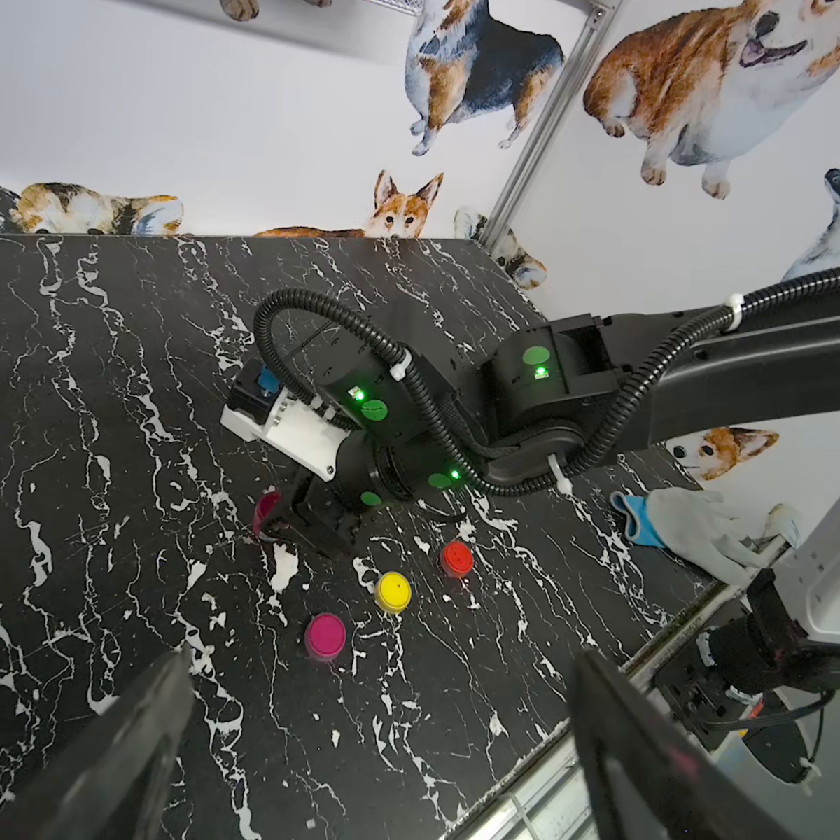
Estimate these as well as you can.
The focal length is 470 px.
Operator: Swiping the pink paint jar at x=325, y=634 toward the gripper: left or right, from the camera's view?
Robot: Right.
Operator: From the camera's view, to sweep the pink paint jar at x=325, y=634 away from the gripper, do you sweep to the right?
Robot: No.
